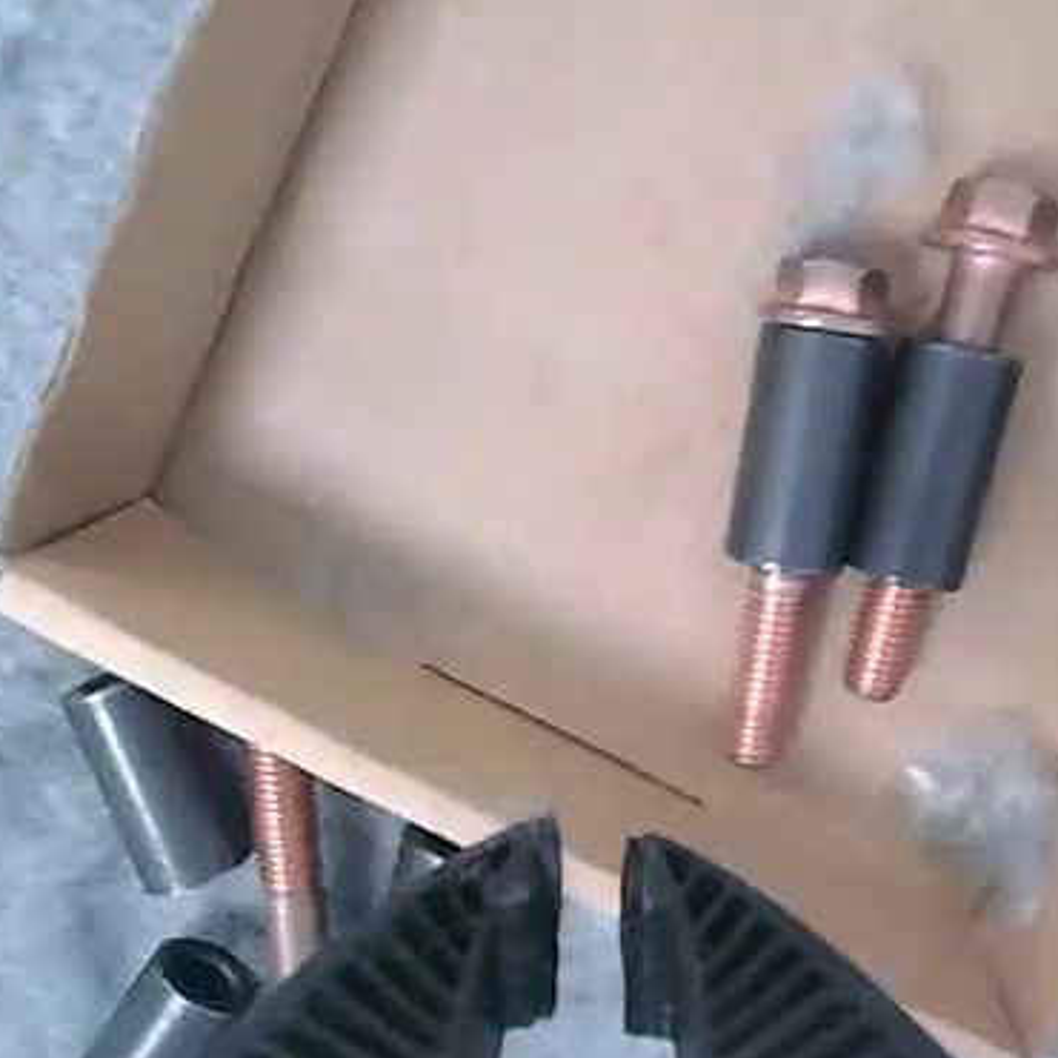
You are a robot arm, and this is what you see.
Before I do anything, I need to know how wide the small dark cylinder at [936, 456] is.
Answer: 1.7 cm
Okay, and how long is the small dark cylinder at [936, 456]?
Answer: 3.5 cm
